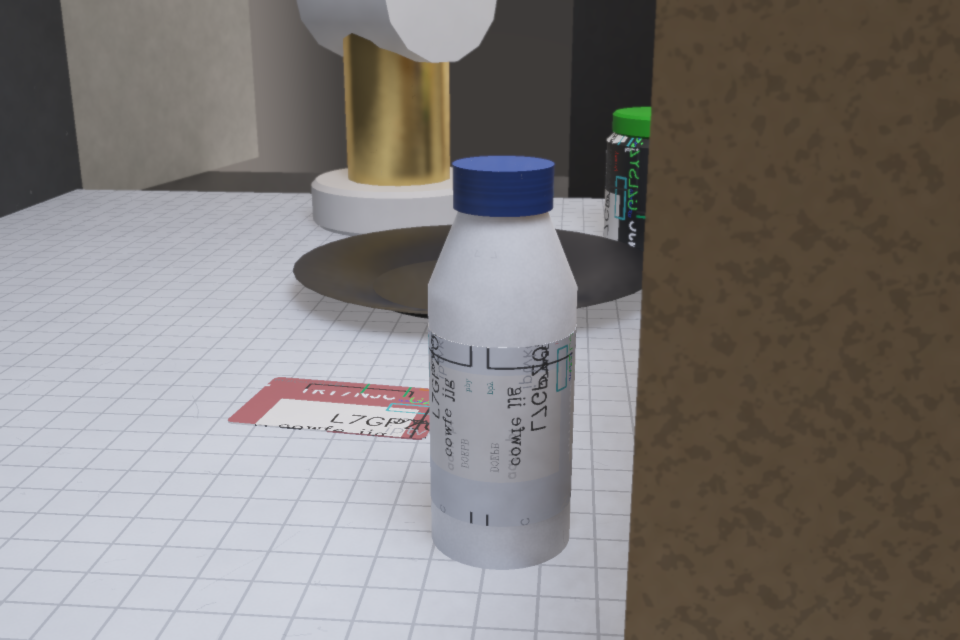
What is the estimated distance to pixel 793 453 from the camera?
15.6 centimetres

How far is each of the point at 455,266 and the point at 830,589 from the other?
156 millimetres

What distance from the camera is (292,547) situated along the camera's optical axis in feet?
1.058

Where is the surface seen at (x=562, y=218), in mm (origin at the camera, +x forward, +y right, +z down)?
(816, 67, -83)

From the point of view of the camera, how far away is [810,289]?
5.83 inches

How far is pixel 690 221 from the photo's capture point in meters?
0.148

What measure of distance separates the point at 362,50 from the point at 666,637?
24.81 inches

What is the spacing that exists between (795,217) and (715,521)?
0.051m

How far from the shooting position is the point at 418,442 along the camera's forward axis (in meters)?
0.400

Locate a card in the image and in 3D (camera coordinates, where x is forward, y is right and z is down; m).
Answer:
(339, 408), at (0.431, -0.060, 0.038)

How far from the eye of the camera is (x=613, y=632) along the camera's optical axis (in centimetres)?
27.9

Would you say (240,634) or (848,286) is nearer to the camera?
(848,286)

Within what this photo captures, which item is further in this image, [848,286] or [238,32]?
[238,32]

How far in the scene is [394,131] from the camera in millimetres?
746

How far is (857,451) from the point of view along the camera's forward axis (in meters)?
0.154

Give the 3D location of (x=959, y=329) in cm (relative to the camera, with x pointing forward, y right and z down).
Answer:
(14.6, 7.0, 0.1)

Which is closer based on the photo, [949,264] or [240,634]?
[949,264]

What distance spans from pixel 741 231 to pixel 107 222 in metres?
0.736
